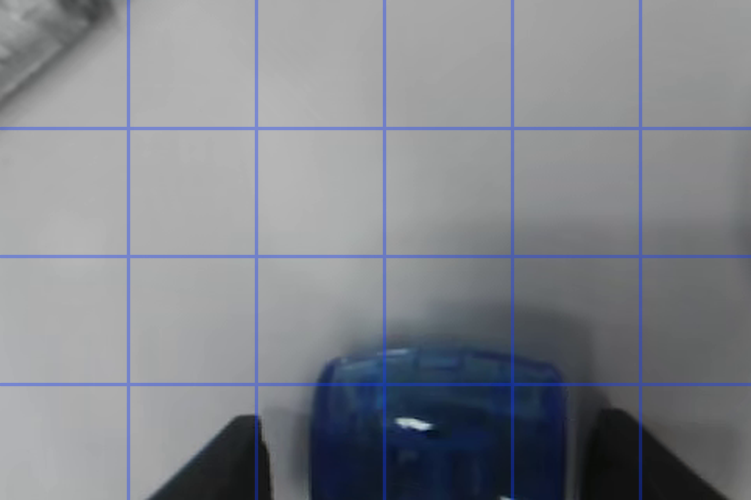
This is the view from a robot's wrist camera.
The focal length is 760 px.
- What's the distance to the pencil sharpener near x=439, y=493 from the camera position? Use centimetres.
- 10.8 cm or so.
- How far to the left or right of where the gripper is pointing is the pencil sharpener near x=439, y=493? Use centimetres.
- That's 0.2 cm to the right.
